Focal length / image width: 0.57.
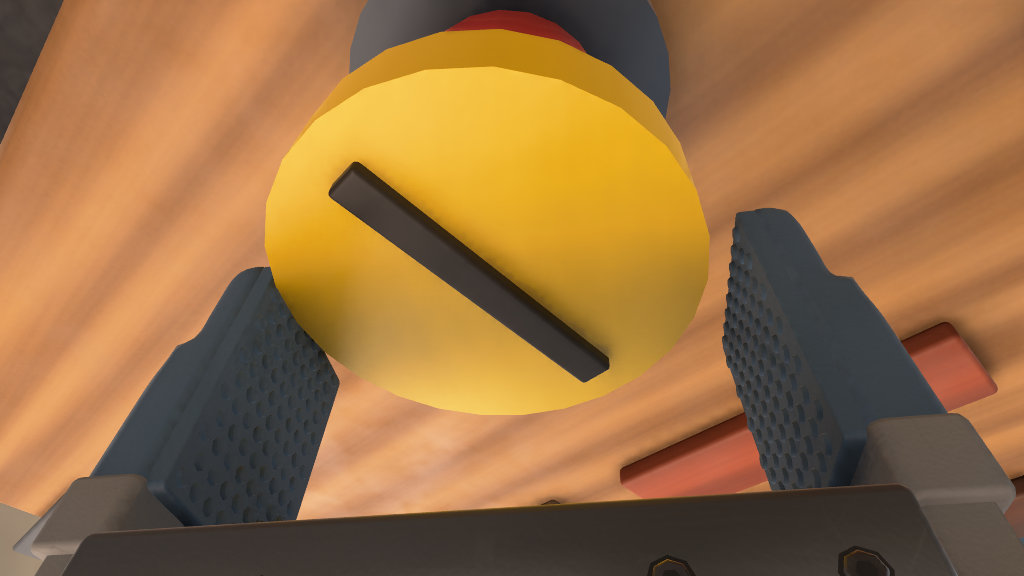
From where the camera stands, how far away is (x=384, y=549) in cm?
6.5

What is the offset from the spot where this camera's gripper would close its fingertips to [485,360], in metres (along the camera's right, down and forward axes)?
(-0.006, 0.012, 0.001)

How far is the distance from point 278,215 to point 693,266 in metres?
0.08

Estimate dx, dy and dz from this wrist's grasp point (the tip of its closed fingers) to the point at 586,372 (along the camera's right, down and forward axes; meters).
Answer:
(0.016, 0.014, -0.002)

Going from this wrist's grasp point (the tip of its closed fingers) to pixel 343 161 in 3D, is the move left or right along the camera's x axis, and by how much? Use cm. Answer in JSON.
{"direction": "left", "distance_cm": 2.9}

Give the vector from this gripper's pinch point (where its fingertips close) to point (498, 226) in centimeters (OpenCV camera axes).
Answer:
(-0.2, -1.6, -2.3)

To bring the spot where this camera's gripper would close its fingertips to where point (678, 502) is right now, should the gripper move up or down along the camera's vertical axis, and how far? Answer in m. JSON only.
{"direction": "down", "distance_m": 0.019}

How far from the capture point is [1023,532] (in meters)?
0.35

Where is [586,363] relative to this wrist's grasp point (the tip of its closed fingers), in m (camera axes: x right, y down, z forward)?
(0.016, 0.012, -0.004)

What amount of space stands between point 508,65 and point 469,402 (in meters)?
0.08

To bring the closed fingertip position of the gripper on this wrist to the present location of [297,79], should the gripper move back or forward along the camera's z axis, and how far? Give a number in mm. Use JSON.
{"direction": "forward", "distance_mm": 69}

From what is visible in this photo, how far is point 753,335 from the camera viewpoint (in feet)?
0.36

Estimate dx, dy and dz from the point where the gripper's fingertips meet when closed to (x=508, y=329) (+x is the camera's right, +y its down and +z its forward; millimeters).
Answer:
(-1, 4, -5)

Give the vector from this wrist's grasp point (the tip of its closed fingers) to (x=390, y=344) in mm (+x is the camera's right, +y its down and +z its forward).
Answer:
(-27, 8, -1)

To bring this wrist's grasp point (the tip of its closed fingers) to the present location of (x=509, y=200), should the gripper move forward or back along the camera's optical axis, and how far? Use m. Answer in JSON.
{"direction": "back", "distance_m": 0.027}

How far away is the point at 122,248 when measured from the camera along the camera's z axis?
25.4cm

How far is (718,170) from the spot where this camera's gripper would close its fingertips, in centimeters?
12.2

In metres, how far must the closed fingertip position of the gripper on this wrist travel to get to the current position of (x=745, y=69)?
0.12

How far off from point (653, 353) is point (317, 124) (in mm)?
81

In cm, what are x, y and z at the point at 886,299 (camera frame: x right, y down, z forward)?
(15.9, 0.5, 25.2)
